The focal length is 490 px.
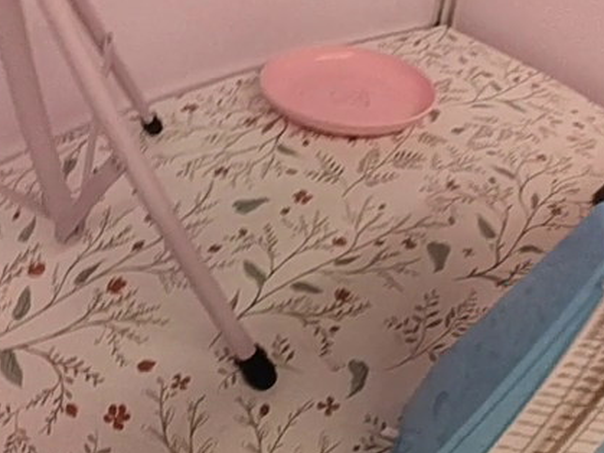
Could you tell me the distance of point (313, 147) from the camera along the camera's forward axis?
0.477m

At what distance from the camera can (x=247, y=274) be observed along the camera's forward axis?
1.166 ft

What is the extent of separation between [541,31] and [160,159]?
0.617 metres

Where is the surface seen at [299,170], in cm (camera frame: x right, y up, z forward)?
(-0.3, 5.1, 44.8)

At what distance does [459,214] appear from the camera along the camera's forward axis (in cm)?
41.6

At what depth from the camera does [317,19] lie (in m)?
0.651

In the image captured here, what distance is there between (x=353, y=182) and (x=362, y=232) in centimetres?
6.5

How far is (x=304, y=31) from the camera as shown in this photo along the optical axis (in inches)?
25.63

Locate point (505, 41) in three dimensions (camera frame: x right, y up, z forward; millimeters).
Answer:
(340, 318, 746)

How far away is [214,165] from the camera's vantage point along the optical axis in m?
0.451

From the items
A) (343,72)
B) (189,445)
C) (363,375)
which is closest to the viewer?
(189,445)

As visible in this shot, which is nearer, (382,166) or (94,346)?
(94,346)

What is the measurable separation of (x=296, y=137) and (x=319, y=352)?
0.812 ft

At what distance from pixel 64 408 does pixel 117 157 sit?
0.164 meters

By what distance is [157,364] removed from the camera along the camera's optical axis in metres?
0.297

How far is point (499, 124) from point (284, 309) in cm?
36.5

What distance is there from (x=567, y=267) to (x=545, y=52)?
0.709m

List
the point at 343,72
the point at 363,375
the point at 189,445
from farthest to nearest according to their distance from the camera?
the point at 343,72 > the point at 363,375 > the point at 189,445

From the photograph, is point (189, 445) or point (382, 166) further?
point (382, 166)

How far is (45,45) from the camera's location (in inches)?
17.26

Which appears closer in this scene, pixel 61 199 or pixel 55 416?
pixel 55 416

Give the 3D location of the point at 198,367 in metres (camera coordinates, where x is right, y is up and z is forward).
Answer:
(-0.066, -0.088, 0.297)

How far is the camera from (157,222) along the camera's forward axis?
237mm
